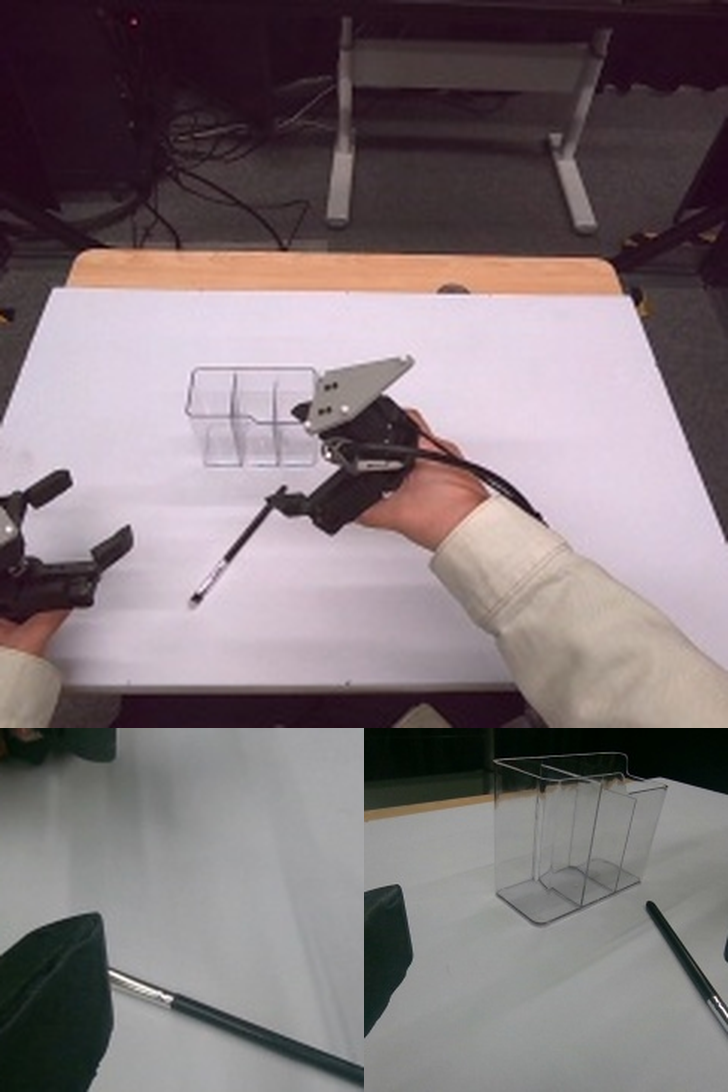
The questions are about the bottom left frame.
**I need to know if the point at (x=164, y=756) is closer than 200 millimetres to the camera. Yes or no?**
No.

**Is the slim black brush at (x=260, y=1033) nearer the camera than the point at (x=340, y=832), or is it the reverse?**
Of the slim black brush at (x=260, y=1033) and the point at (x=340, y=832), the shallower in depth is the slim black brush at (x=260, y=1033).

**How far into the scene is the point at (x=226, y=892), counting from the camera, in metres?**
The point at (x=226, y=892) is at a depth of 0.284 metres.

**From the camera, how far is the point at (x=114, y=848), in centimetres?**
From where the picture was taken, the point at (x=114, y=848) is about 30.8 centimetres away.

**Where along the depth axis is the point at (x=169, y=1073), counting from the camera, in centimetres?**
The distance from the camera to the point at (x=169, y=1073) is 23.3 centimetres.

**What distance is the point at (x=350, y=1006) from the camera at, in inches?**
The point at (x=350, y=1006) has a depth from the camera of 9.5 inches.

